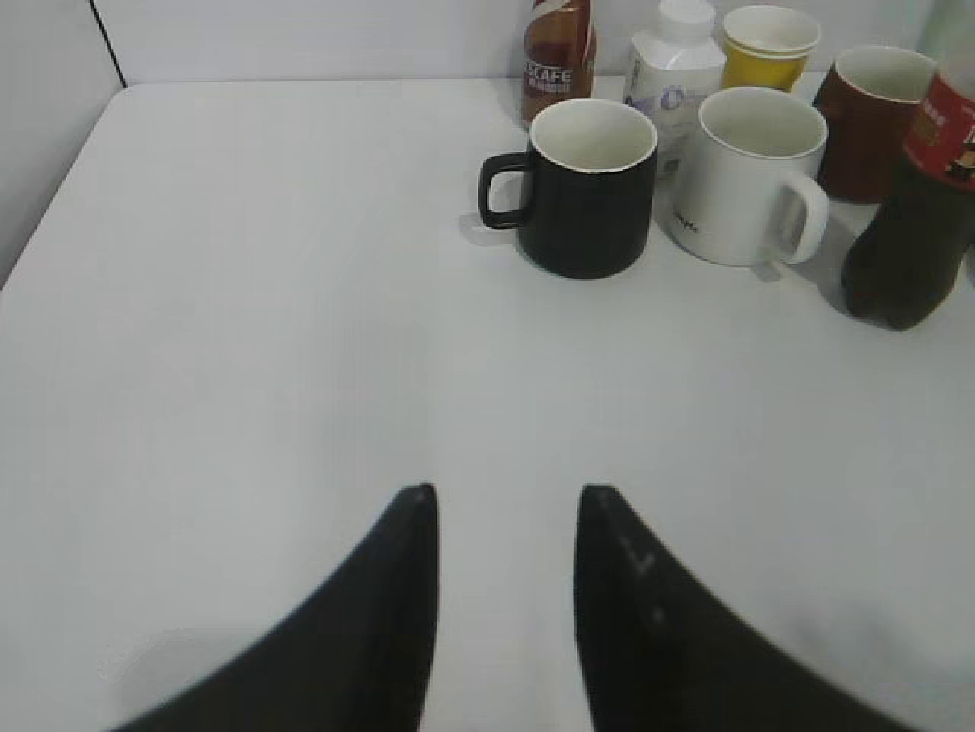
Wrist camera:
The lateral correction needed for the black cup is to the right.
